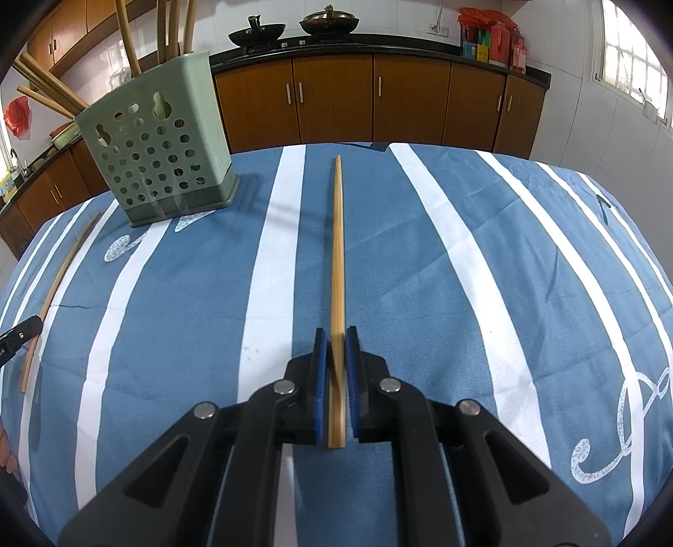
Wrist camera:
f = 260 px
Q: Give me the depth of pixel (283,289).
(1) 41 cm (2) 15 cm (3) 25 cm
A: 2
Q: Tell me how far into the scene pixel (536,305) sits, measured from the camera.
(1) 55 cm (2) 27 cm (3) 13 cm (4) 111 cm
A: 3
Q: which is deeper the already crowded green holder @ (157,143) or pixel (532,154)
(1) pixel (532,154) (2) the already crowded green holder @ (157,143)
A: 1
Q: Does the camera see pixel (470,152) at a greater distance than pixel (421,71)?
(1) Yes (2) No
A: 2
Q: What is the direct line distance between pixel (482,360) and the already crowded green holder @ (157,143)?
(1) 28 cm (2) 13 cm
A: 1
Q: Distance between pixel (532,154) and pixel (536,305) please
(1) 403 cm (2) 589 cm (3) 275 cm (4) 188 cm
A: 4
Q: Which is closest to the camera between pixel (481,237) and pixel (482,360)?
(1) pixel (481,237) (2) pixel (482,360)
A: 2
